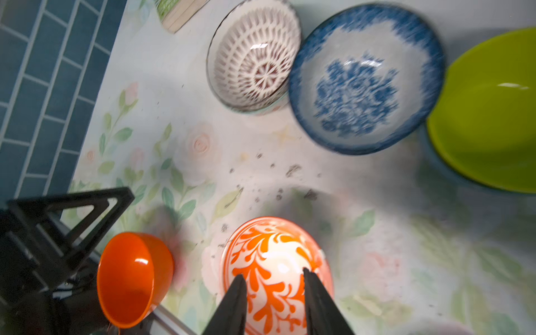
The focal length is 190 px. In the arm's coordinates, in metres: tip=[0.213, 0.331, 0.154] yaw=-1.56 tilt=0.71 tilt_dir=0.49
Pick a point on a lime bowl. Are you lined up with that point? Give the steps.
Lime bowl: pixel (481, 123)
Going straight down, the gripper lands at: (304, 244)
Error right in the image ≈ 0.156 m
Error up in the image ≈ 0.103 m
Image right, in the arm's axes = (cos(yaw), sin(yaw)) = (cos(-1.56), sin(-1.56)) = (0.011, -1.000)
Image up, in the arm's axes = (-sin(yaw), cos(yaw)) = (1.000, 0.011)
Move = error right × image right + error up × image up = 0.156 × (0.011, -1.000) + 0.103 × (1.000, 0.011) = (0.105, -0.155) m
Target = tip + move = (0.213, 0.331) + (0.105, -0.155) = (0.318, 0.176) m
Length of the move = √(0.105² + (-0.155)²) = 0.187 m
Lined up (within 0.02 m)? 0.187 ≥ 0.02, so no
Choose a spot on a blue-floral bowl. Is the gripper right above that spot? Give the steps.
Blue-floral bowl: pixel (367, 72)
Going straight down, the gripper lands at: (304, 244)
Error right in the image ≈ 0.065 m
Error up in the image ≈ 0.157 m
Image right, in the arm's axes = (cos(yaw), sin(yaw)) = (cos(-1.56), sin(-1.56)) = (0.011, -1.000)
Image up, in the arm's axes = (-sin(yaw), cos(yaw)) = (1.000, 0.011)
Move = error right × image right + error up × image up = 0.065 × (0.011, -1.000) + 0.157 × (1.000, 0.011) = (0.158, -0.063) m
Target = tip + move = (0.213, 0.331) + (0.158, -0.063) = (0.371, 0.268) m
Length of the move = √(0.158² + (-0.063)²) = 0.170 m
Lined up (within 0.02 m)? 0.170 ≥ 0.02, so no
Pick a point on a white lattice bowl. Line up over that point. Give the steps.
White lattice bowl: pixel (255, 42)
Going straight down, the gripper lands at: (304, 244)
Error right in the image ≈ -0.059 m
Error up in the image ≈ 0.224 m
Image right, in the arm's axes = (cos(yaw), sin(yaw)) = (cos(-1.56), sin(-1.56)) = (0.011, -1.000)
Image up, in the arm's axes = (-sin(yaw), cos(yaw)) = (1.000, 0.011)
Move = error right × image right + error up × image up = -0.059 × (0.011, -1.000) + 0.224 × (1.000, 0.011) = (0.223, 0.061) m
Target = tip + move = (0.213, 0.331) + (0.223, 0.061) = (0.436, 0.392) m
Length of the move = √(0.223² + 0.061²) = 0.231 m
Lined up before moving (within 0.02 m)? 0.231 ≥ 0.02, so no
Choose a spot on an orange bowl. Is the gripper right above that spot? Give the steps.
Orange bowl: pixel (134, 274)
Going straight down, the gripper lands at: (304, 244)
Error right in the image ≈ -0.276 m
Error up in the image ≈ -0.069 m
Image right, in the arm's axes = (cos(yaw), sin(yaw)) = (cos(-1.56), sin(-1.56)) = (0.011, -1.000)
Image up, in the arm's axes = (-sin(yaw), cos(yaw)) = (1.000, 0.011)
Move = error right × image right + error up × image up = -0.276 × (0.011, -1.000) + (-0.069) × (1.000, 0.011) = (-0.072, 0.275) m
Target = tip + move = (0.213, 0.331) + (-0.072, 0.275) = (0.141, 0.606) m
Length of the move = √((-0.072)² + 0.275²) = 0.284 m
Lined up (within 0.02 m)? 0.284 ≥ 0.02, so no
